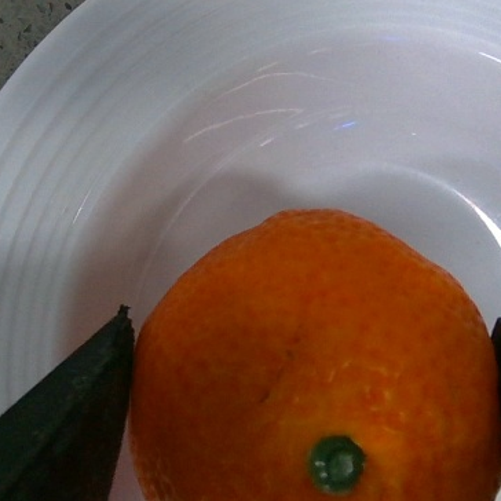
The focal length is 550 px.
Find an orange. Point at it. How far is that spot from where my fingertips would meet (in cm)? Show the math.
Where the fingertips would meet: at (309, 336), depth ≈ 10.2 cm
Orange: at (317, 387), depth ≈ 7.8 cm
Forward = object depth - fingertip depth = 7.8 - 10.2 = -2.4 cm
Right of the fingertips ≈ -0.1 cm
Down from the fingertips ≈ 0.3 cm
Straight-line distance = sqrt(forward^2 + right^2 + down^2) = sqrt((-2.4)^2 + (-0.1)^2 + 0.3^2) = 2.4 cm
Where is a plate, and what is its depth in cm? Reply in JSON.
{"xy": [364, 105], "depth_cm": 14.1}
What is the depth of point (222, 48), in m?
0.12
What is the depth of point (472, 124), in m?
0.14
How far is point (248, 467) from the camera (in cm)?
7.7
